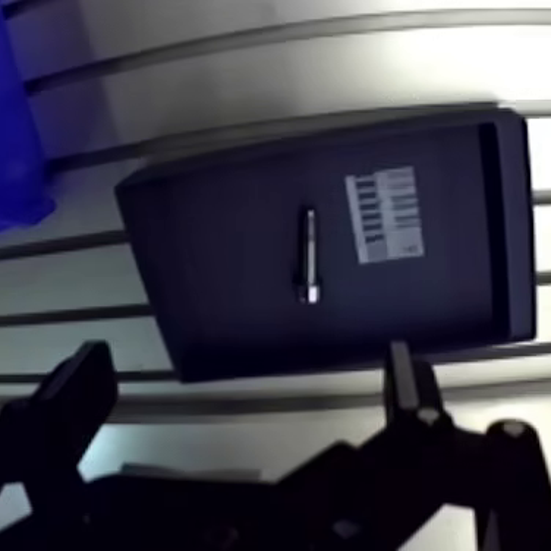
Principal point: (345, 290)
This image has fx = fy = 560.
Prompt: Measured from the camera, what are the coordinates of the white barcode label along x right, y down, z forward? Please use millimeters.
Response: (20, -47, 294)

